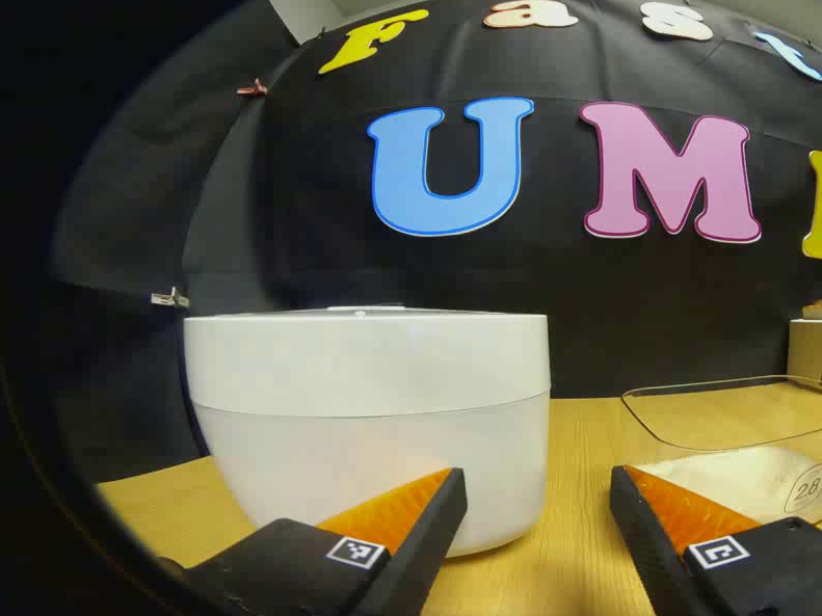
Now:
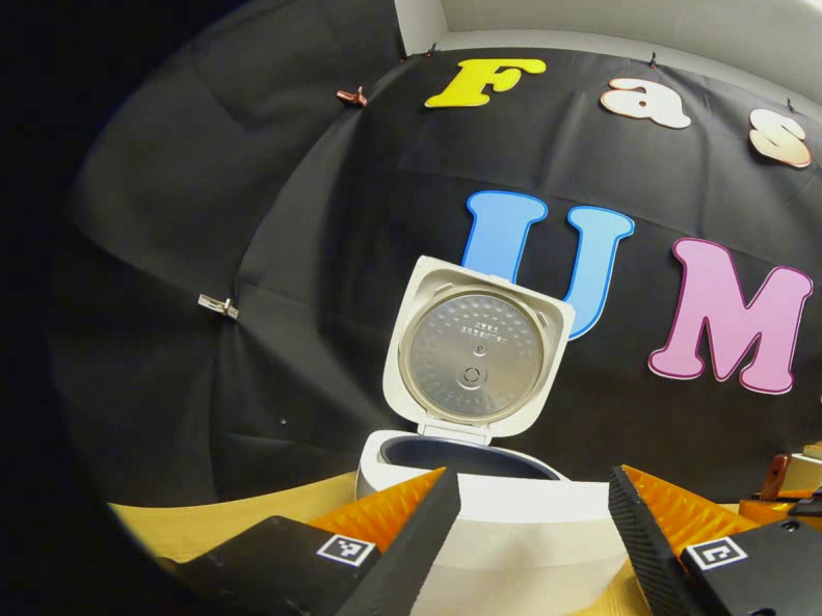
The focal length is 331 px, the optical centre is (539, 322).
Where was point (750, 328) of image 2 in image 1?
[690, 175]
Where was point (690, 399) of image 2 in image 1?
[647, 260]
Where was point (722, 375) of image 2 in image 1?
[674, 227]
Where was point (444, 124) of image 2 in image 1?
[337, 79]
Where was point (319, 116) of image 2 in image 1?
[225, 114]
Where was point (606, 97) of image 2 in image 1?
[489, 18]
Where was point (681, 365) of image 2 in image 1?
[622, 222]
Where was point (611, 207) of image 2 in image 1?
[507, 94]
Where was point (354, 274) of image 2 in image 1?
[285, 230]
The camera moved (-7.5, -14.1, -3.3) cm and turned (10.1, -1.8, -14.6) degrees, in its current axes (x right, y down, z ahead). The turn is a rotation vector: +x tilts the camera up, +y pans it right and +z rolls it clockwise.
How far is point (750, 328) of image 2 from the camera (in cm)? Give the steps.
Same point in image 1: (690, 175)
Lens distortion: too large to triangulate
Estimated depth: about 56.8 cm
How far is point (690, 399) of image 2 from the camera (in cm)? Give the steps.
Same point in image 1: (647, 260)
Lens distortion: too large to triangulate
Estimated depth: about 59.4 cm
